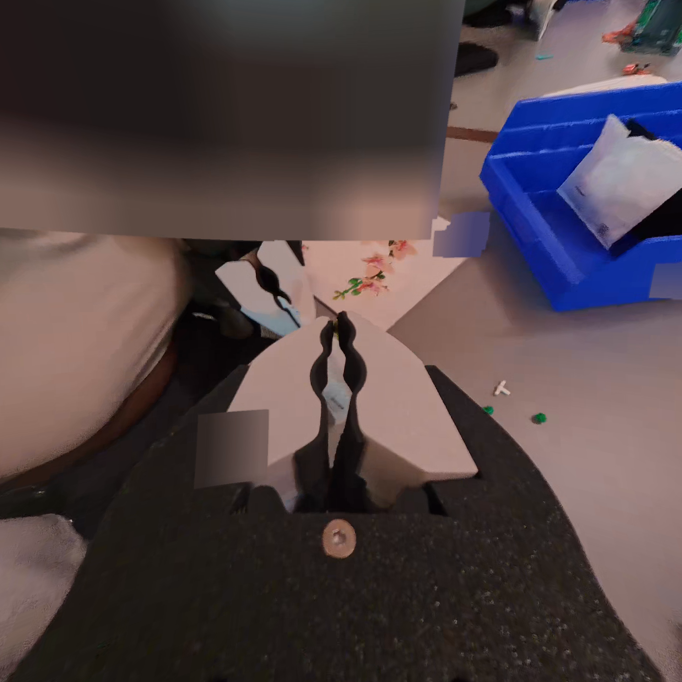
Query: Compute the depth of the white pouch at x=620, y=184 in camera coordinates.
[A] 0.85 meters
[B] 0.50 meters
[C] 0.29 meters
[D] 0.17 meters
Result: [C]
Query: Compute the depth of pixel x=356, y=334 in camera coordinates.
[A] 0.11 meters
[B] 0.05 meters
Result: [A]
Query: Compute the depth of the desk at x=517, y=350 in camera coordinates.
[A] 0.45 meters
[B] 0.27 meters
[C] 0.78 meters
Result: [B]
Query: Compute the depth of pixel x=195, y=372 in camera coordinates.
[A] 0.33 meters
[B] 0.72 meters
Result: [A]
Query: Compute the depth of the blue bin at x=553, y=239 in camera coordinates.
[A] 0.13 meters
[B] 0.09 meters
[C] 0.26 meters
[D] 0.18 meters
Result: [C]
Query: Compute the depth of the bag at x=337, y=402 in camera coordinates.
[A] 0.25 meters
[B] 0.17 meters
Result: [A]
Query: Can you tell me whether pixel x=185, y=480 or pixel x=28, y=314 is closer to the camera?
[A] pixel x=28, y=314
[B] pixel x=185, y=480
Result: [B]
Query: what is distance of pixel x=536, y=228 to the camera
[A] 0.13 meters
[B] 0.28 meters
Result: [B]
